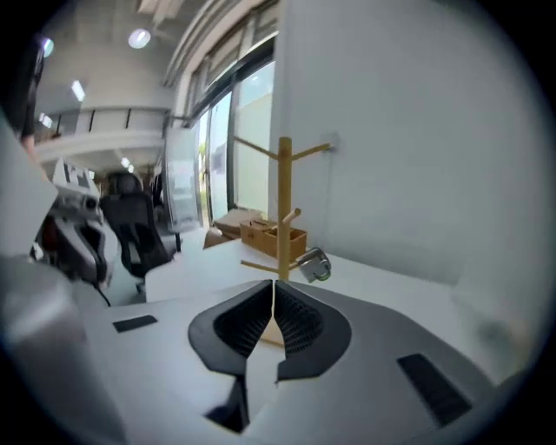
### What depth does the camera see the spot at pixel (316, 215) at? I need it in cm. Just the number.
68.1

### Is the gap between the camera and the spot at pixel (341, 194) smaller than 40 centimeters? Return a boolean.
false

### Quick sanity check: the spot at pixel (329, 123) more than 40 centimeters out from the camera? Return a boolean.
true

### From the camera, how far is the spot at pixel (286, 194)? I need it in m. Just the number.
0.189

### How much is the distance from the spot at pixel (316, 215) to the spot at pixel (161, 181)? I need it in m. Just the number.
3.149

